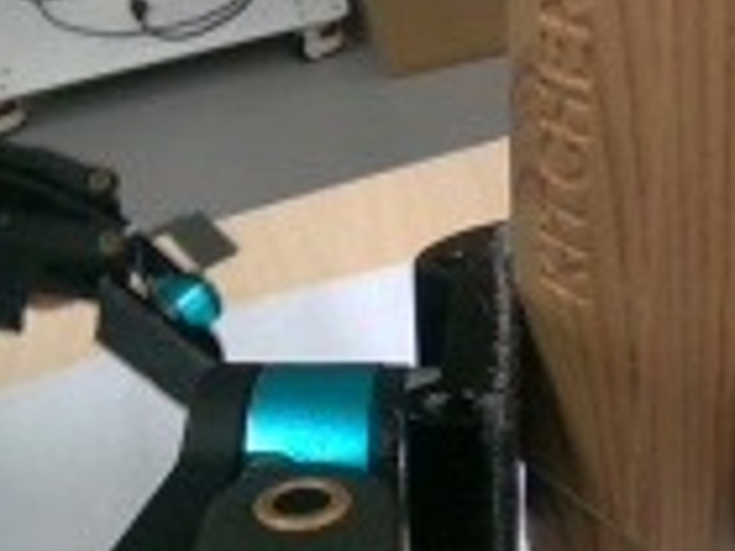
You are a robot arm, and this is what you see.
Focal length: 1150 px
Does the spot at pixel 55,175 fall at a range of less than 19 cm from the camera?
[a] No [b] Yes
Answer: a
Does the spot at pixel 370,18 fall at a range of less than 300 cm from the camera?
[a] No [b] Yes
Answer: b
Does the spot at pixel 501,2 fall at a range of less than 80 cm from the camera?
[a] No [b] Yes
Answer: a
